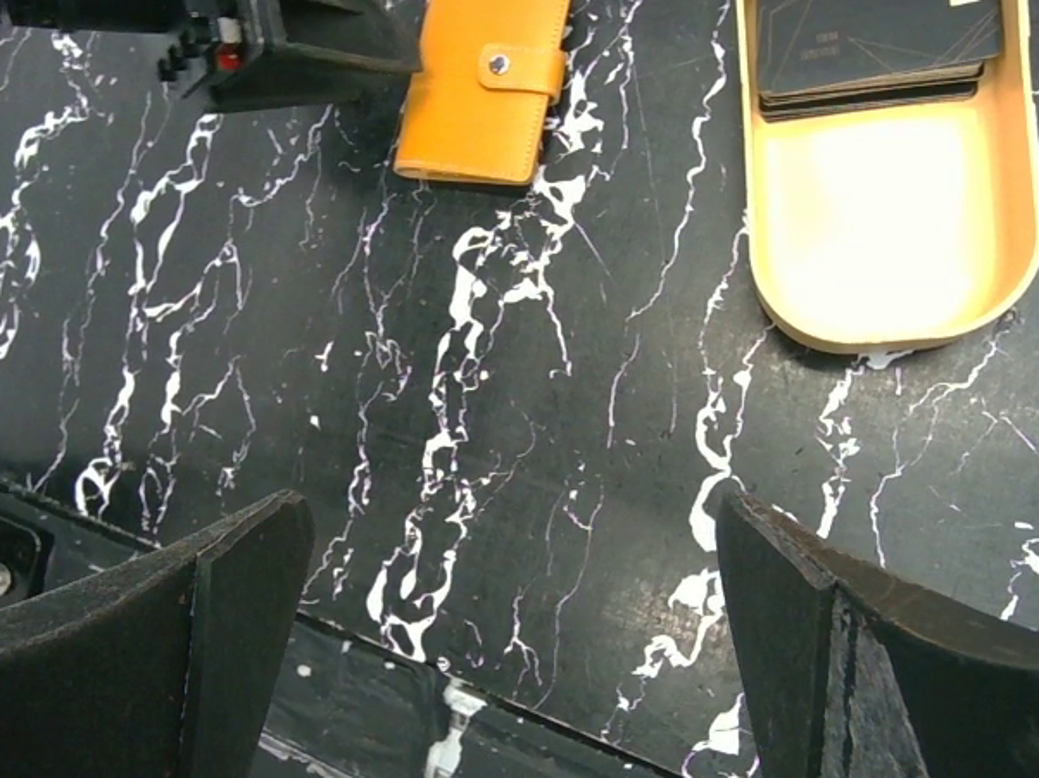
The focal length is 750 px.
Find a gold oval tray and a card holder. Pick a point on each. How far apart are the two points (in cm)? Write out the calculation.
Gold oval tray: pixel (894, 211), depth ≈ 31.3 cm
Card holder: pixel (494, 61), depth ≈ 35.2 cm
Difference in the image plane ≈ 19.0 cm
Depth difference = 35.2 - 31.3 = 3.9 cm
Total distance = sqrt(difference in the image plane^2 + depth difference^2) = sqrt(19.0^2 + 3.9^2) = 19.4 cm
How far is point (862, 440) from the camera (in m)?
0.317
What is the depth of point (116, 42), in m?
0.456
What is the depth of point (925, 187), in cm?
31.0
